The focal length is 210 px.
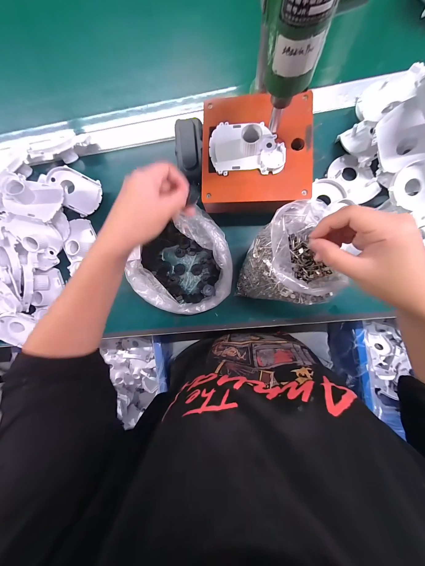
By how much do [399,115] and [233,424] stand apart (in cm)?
41.3

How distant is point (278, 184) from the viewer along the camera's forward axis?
0.289 meters

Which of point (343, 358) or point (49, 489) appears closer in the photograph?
point (49, 489)

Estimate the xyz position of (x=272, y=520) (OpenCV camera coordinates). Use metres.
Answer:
(0.042, 0.166, 0.146)

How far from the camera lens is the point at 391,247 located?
172 mm

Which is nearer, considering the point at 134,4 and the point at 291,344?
the point at 291,344

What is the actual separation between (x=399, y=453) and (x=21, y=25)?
2042 millimetres

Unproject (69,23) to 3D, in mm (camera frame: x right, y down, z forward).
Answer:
(-818, -1484, 1192)

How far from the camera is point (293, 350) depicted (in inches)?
12.62

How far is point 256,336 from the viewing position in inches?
15.54

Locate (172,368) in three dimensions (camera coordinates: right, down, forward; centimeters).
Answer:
(-10.4, 22.4, 54.3)

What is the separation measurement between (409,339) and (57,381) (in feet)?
1.316

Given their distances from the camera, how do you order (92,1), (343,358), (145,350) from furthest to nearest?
(92,1), (145,350), (343,358)

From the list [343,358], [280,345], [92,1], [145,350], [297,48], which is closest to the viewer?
[297,48]

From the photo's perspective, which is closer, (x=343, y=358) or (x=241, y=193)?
(x=241, y=193)

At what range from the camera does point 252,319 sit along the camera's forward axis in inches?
14.23

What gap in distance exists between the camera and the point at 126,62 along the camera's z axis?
143.5 cm

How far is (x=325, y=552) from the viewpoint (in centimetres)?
13.3

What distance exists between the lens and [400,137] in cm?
27.9

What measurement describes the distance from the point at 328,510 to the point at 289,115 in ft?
1.354

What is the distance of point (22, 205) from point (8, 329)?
0.220 m

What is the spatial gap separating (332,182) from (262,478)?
377 millimetres

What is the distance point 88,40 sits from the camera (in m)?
1.284
